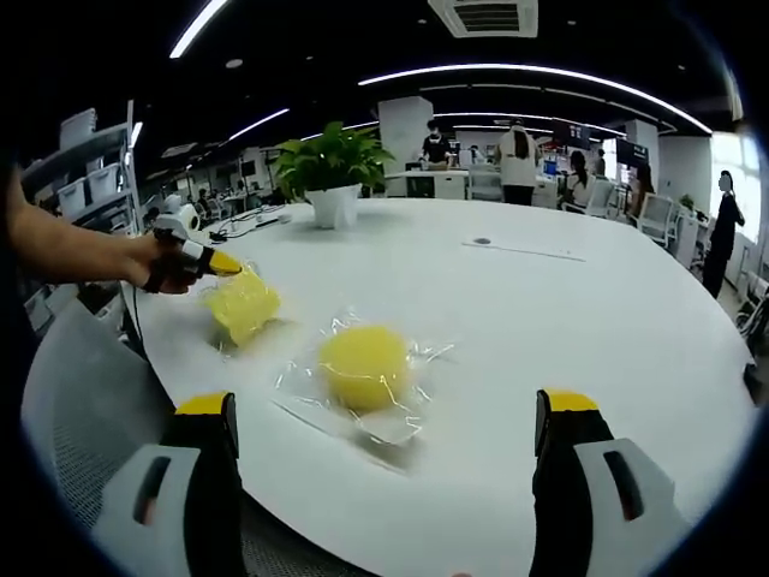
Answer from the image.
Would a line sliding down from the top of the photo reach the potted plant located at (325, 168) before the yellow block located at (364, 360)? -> yes
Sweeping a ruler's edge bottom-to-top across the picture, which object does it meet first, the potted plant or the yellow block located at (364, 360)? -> the yellow block
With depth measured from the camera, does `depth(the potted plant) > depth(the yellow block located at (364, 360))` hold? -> yes
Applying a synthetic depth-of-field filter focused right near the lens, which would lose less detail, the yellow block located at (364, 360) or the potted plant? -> the yellow block
